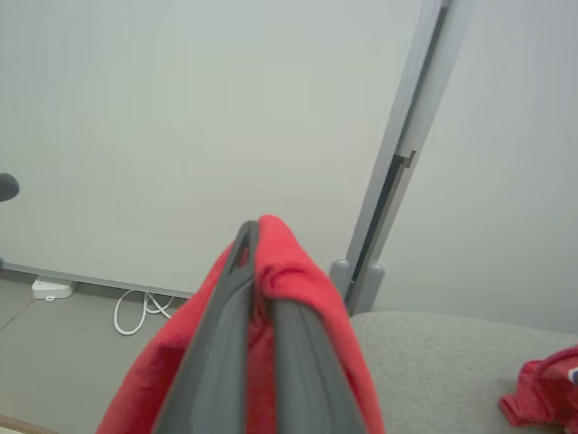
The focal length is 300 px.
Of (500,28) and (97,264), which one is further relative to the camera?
(97,264)

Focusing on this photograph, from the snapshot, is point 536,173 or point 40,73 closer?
point 40,73

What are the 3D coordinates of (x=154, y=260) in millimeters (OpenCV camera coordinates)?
(-321, 103, 679)

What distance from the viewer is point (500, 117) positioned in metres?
0.55

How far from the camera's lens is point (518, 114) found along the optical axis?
0.55 meters

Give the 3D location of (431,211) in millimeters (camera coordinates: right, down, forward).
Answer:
(293, -12, 633)

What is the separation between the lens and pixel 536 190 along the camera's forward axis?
24.07 inches

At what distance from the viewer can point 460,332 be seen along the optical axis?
374mm

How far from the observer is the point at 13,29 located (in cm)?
45.9

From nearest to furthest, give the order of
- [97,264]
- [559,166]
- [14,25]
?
[14,25]
[559,166]
[97,264]

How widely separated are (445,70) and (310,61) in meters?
0.23

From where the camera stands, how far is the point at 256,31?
18.83 inches

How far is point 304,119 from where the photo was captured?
0.55m

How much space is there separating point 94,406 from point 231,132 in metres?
0.58

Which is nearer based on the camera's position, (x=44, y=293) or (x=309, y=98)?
(x=309, y=98)

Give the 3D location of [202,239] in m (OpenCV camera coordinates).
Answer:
(-0.196, 0.051, 0.655)

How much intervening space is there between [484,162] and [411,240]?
206mm

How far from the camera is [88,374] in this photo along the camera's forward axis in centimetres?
56.8

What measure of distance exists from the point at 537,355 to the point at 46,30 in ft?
2.84

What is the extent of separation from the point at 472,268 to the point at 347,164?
0.39 metres

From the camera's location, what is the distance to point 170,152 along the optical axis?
56.6 cm

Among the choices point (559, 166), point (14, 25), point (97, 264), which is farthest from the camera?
point (97, 264)

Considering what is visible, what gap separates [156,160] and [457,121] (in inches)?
22.63
